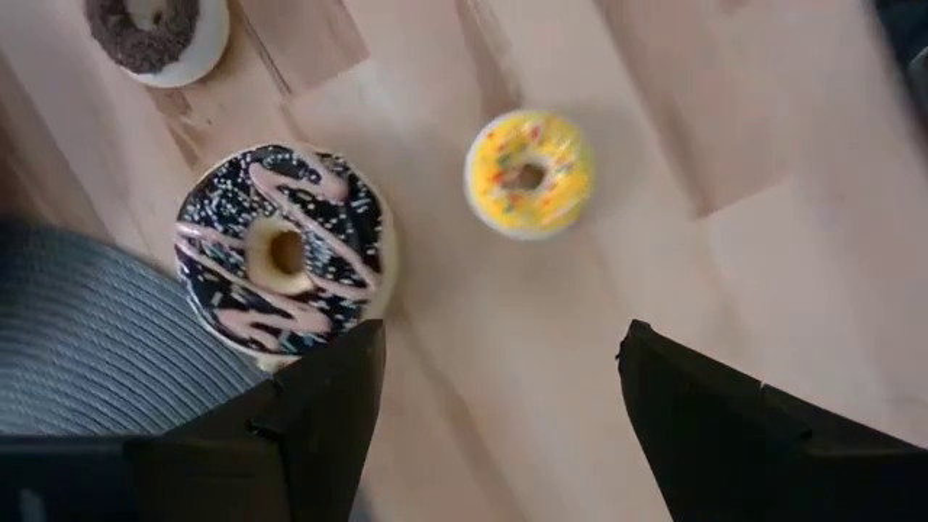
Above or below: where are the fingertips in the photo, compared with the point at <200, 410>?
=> above
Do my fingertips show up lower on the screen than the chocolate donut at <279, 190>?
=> yes
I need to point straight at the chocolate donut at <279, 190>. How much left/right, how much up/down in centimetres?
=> 7.6 to the left and 2.5 up
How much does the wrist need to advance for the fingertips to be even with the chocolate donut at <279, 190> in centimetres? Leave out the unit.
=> 6.4
